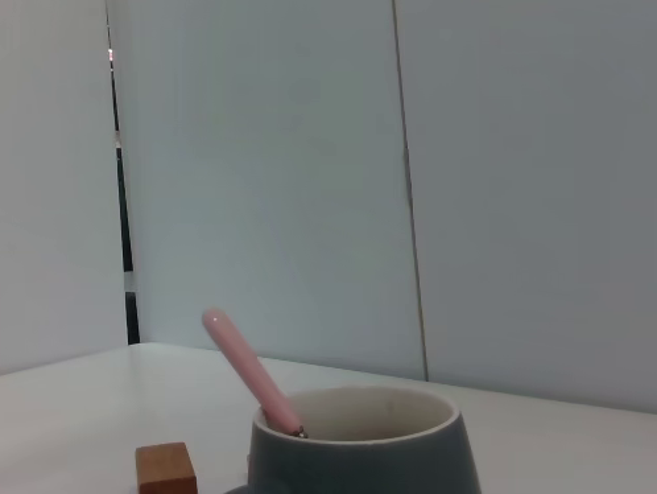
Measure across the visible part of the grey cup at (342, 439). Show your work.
Actual size ≈ 7.6 cm
Endpoints: (251, 439), (467, 439)
Size in pixels = 467 - 251 = 216 px
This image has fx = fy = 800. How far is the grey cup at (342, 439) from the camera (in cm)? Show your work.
Depth = focal length · actual size / size in pixels = 800 · 7.6 / 216 = 28.1 cm
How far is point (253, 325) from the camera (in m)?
0.833
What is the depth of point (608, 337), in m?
0.572
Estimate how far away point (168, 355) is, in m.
0.871
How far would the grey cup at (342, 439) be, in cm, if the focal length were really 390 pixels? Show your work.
Depth = focal length · actual size / size in pixels = 390 · 7.6 / 216 = 13.7 cm
